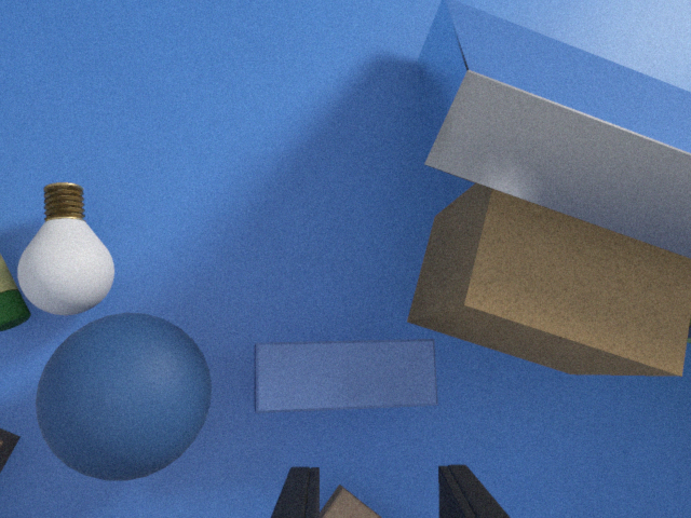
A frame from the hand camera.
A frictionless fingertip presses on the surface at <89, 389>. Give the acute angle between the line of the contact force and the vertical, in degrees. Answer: 12 deg.
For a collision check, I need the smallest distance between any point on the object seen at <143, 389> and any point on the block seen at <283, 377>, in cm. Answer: 1.8 centimetres.
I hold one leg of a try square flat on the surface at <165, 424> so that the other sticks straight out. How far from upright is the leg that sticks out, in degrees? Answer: 39 deg.
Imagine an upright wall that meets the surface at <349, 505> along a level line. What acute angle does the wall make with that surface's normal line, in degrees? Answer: 0 deg.
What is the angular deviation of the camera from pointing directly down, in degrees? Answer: 15 deg.
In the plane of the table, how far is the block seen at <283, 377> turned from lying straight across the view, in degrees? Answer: 2 deg.
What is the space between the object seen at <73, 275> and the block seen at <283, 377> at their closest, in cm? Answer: 7.0 centimetres.
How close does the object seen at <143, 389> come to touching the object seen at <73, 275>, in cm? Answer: 1.1 centimetres.
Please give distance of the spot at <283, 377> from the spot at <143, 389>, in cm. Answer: 5.7 centimetres.
